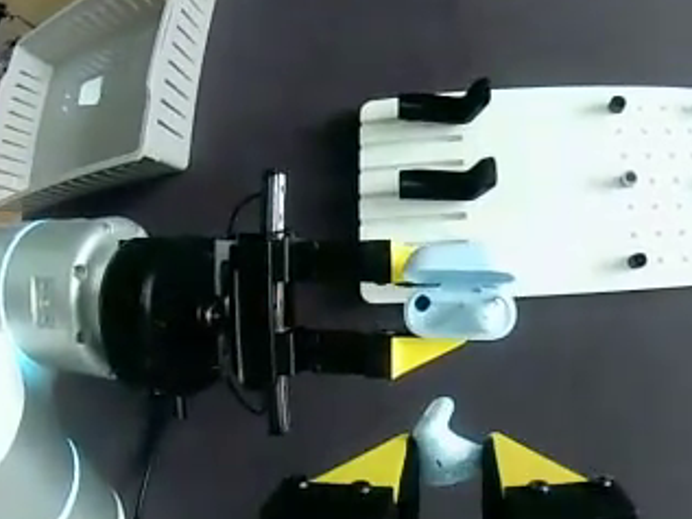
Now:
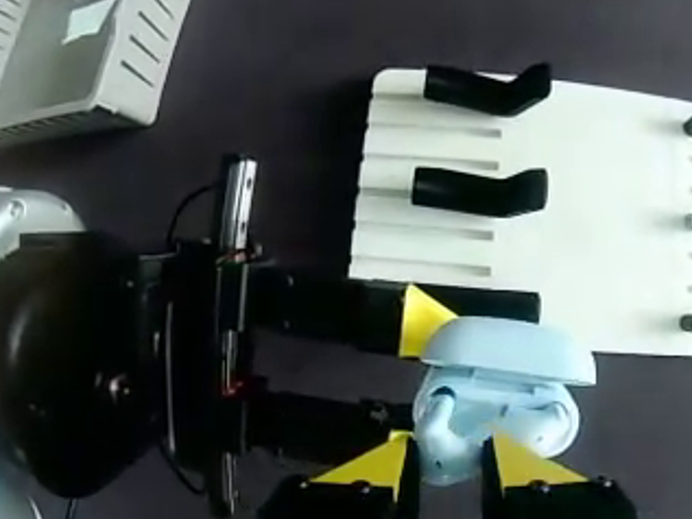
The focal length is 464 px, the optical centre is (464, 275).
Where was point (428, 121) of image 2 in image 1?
[405, 136]
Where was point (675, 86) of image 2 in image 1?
[602, 74]
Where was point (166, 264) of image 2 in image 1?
[232, 248]
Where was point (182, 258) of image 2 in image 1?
[241, 244]
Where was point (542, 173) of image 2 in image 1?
[491, 160]
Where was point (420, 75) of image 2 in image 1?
[393, 102]
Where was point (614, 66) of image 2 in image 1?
[547, 69]
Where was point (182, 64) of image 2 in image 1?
[203, 116]
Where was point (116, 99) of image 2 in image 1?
[158, 150]
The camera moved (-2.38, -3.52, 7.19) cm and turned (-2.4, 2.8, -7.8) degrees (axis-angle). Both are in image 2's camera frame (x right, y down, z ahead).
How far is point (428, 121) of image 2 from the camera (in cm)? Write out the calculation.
Same point in image 1: (405, 136)
Lens distortion: too large to triangulate
Estimated depth ≈ 25.9 cm
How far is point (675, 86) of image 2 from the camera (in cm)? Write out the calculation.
Same point in image 1: (602, 74)
Lens distortion: too large to triangulate
Estimated depth ≈ 26.4 cm
